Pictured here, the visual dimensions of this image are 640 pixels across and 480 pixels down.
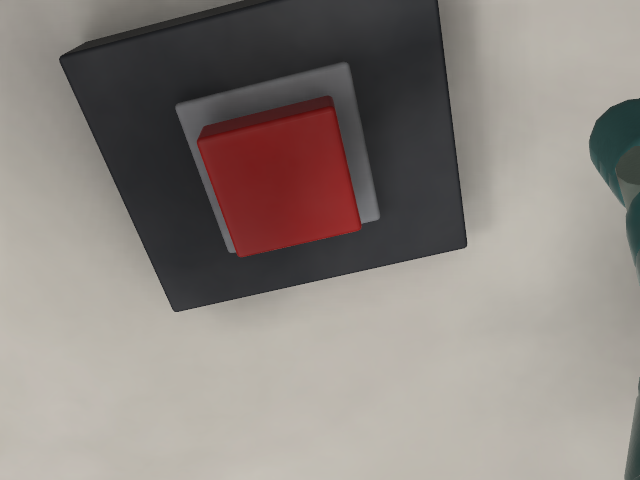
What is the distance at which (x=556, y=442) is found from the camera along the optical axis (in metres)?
0.370

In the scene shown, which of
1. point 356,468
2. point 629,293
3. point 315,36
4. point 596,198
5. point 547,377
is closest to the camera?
point 315,36

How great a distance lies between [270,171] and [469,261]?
0.138 metres

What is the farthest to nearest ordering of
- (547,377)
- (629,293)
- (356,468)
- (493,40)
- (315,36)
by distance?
(356,468)
(547,377)
(629,293)
(493,40)
(315,36)

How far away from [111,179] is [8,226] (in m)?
0.060

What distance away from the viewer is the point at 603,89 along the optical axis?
255mm

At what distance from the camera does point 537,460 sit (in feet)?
1.240

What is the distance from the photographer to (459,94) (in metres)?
0.253

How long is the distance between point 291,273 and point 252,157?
2.89 inches

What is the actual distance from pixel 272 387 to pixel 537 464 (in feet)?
0.634

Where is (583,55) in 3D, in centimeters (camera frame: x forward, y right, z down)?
(24.7, 11.7, -8.2)

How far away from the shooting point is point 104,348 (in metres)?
0.316

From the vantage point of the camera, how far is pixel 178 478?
37.1 centimetres

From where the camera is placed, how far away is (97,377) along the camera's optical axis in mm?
326

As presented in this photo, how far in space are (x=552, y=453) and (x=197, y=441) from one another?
236 millimetres

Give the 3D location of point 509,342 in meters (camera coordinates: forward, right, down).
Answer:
(0.326, 0.111, 0.060)

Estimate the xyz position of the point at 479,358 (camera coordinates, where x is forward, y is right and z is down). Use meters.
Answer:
(0.331, 0.095, 0.070)

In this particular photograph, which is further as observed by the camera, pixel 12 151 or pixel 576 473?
pixel 576 473

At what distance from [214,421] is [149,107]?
0.208 metres

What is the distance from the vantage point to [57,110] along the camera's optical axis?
249 millimetres

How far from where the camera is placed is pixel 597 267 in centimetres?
30.3

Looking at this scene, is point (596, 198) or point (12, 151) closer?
point (12, 151)

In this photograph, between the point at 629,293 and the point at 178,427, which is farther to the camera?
the point at 178,427
